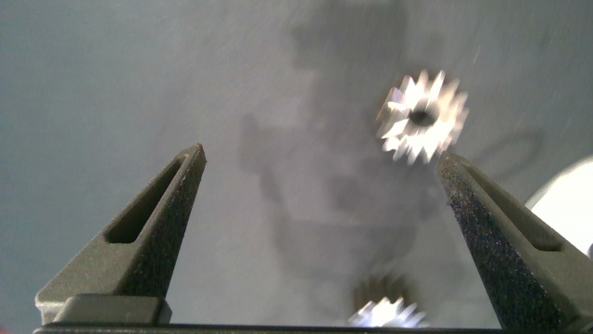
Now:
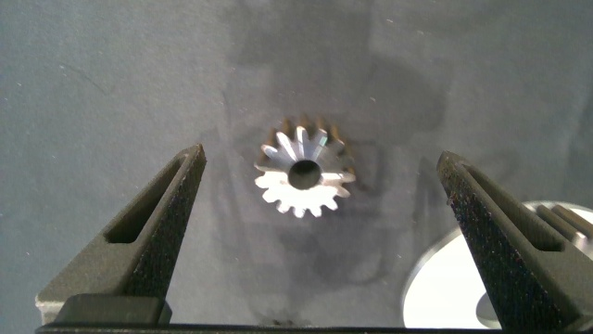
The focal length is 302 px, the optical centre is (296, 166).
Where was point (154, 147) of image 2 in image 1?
[281, 111]
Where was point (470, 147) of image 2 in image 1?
[572, 91]
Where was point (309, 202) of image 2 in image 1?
[422, 142]
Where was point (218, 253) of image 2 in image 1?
[328, 205]
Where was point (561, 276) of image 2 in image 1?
on the gripper
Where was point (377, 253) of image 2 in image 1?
hidden
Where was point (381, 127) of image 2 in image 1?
[480, 78]
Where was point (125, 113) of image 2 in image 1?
[260, 83]
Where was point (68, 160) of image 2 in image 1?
[213, 125]
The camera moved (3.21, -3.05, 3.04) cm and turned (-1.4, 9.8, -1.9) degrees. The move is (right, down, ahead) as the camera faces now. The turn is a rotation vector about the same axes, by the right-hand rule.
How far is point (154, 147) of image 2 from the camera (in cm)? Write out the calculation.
Same point in image 1: (281, 111)
Lens distortion: small
With the camera's turn undone = (281, 111) rotated by (1.4, -9.8, 1.9) degrees = (230, 101)
Shift in x = 230 - 154 = 76 px
Pixels from centre = 230 - 296 = -66 px
Depth = (focal length * move right - pixels from centre * move ahead) / shift = (302 * 3.21 - (-66) * 3.04) / 76 = (969.42 - (-200.64)) / 76 = 1170.06 / 76 = 15.4 cm
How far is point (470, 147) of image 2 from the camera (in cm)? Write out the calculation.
Same point in image 1: (572, 91)
Lens distortion: small
With the camera's turn undone = (572, 91) rotated by (1.4, -9.8, 1.9) degrees = (493, 100)
Shift in y = 100 - 147 = -47 px
Pixels from centre = 100 - 166 = -66 px
Depth = (focal length * move down - pixels from centre * move ahead) / shift = (302 * (-3.05) - (-66) * 3.04) / (-47) = (-921.1 - (-200.64)) / (-47) = -720.46 / (-47) = 15.3 cm
